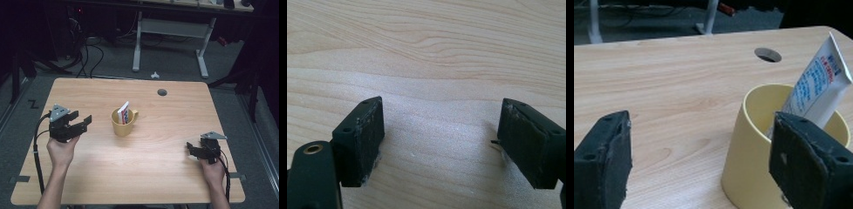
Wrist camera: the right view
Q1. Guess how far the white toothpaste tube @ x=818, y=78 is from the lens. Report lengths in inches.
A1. 8.4 inches

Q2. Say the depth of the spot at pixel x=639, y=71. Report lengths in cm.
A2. 39.8 centimeters

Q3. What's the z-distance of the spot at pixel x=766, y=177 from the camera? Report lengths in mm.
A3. 226 millimeters

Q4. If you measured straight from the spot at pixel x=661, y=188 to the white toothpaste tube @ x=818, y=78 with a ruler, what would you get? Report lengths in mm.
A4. 167 millimeters

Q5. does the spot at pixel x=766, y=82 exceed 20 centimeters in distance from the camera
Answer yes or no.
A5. yes

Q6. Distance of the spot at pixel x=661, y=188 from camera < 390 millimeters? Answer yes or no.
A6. yes

